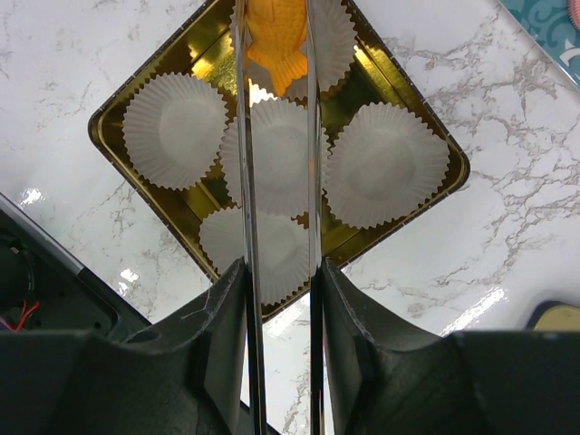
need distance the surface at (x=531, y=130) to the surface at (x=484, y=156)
33 millimeters
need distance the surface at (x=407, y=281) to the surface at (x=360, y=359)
221 millimeters
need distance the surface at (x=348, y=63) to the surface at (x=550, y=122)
143 millimeters
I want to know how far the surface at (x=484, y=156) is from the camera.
243 millimeters
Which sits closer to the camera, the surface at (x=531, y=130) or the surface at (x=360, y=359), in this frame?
the surface at (x=360, y=359)
